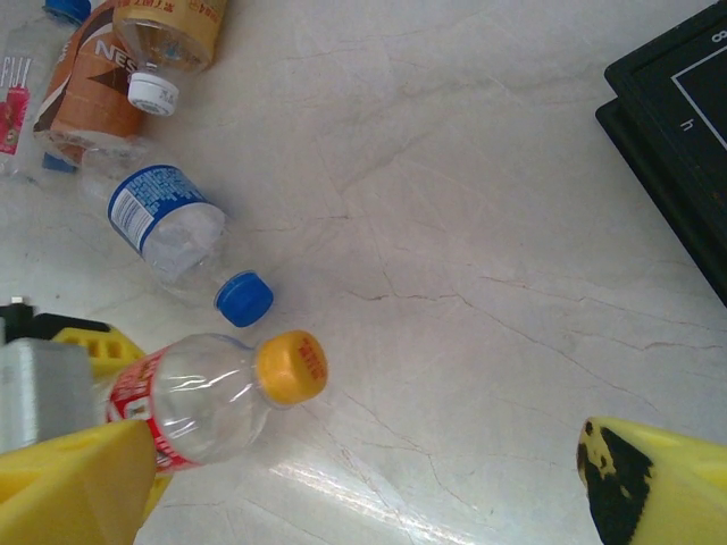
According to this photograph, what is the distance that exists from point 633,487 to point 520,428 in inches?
6.09

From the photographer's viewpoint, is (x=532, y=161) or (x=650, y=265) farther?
(x=532, y=161)

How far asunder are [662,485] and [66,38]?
0.454 metres

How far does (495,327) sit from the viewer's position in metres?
0.232

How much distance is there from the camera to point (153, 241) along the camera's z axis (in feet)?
0.853

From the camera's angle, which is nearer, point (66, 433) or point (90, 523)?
point (90, 523)

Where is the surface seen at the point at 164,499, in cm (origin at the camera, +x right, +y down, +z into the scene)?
(-13.2, 15.3, 30.2)

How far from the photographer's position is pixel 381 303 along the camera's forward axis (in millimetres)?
258

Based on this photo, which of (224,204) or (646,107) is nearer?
(646,107)

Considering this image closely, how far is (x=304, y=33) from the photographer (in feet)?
0.993

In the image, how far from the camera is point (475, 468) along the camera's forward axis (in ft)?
0.746

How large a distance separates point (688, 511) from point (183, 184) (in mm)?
282

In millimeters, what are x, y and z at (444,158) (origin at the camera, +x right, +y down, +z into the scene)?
(49, -66, 254)

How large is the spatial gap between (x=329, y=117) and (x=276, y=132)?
0.132 feet

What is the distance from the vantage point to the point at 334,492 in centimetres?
25.5

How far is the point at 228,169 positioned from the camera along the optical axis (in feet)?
1.030

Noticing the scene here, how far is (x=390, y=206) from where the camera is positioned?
0.263 meters

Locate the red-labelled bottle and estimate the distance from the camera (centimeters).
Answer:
[199,402], 18.7 centimeters
